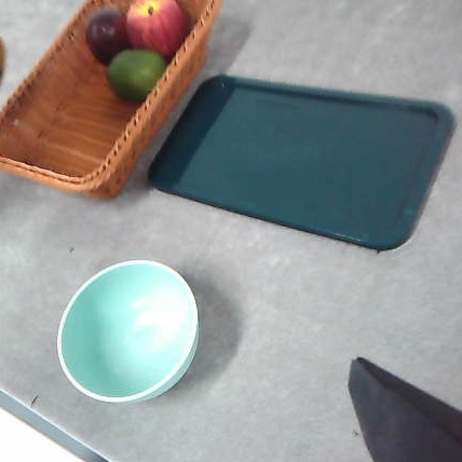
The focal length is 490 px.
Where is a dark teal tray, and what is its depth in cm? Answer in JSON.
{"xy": [336, 164], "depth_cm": 46.0}
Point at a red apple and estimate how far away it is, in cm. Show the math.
Pixel: (155, 22)
Edge pixels: (127, 30), (187, 30)
Size in pixels = 187 − 127 = 60 px
Physical size ≈ 6.7 cm
Depth = focal length × physical size / size in pixels = 490 × 6.7 / 60 = 54.7 cm
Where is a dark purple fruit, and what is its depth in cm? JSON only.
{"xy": [105, 31], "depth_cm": 57.4}
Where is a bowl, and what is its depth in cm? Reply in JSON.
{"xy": [126, 339], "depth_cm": 43.7}
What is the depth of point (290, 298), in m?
0.414
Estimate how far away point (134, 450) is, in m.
0.393
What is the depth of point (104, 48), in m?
0.585
